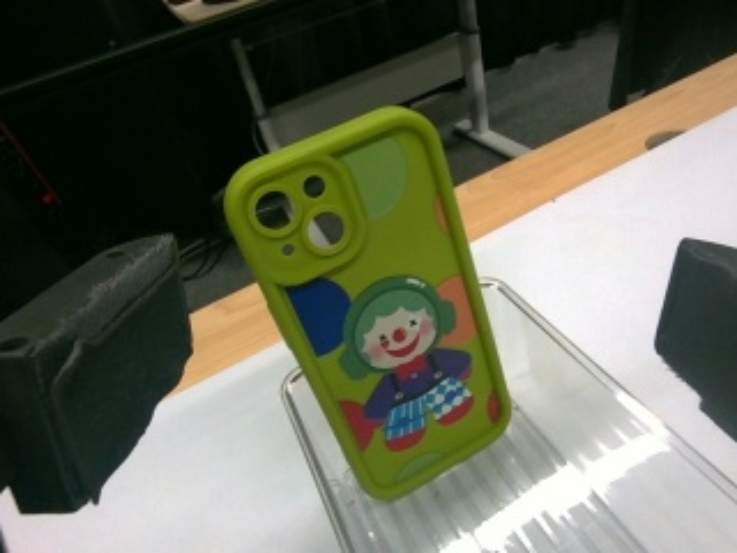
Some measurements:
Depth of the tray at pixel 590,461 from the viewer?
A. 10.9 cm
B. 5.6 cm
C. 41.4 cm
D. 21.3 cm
D
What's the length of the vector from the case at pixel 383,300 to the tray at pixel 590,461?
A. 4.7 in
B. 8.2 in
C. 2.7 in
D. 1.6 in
A
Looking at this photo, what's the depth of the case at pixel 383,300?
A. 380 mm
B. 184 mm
B
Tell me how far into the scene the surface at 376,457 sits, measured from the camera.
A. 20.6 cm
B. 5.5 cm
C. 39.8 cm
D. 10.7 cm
A
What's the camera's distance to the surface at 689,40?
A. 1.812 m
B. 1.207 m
B
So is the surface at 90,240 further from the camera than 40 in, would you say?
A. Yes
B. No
A
